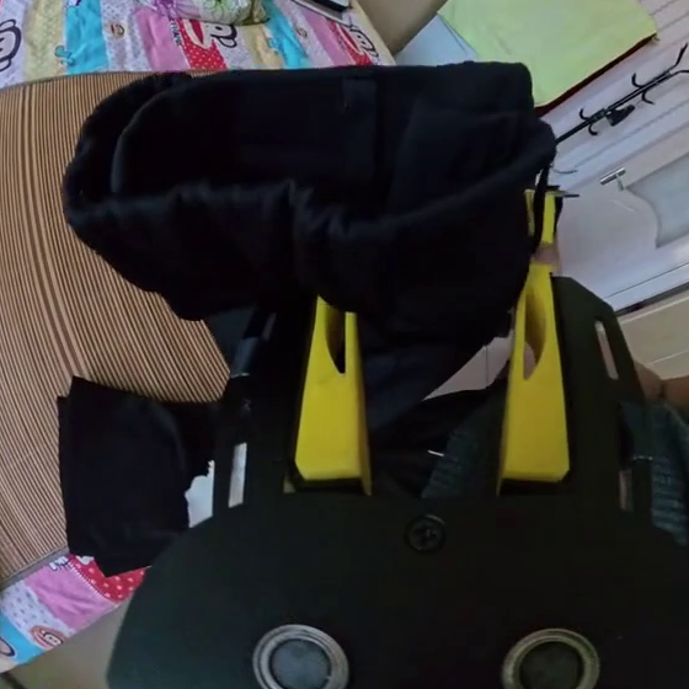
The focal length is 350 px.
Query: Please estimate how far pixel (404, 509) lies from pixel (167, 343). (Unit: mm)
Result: Approx. 544mm.
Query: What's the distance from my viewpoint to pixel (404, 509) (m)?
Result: Approx. 0.057m.
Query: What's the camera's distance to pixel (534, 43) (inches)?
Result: Approx. 55.6in.
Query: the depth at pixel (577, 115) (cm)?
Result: Approx. 165.2cm.
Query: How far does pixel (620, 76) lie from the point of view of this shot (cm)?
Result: Approx. 128.2cm.
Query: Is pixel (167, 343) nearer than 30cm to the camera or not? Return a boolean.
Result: False
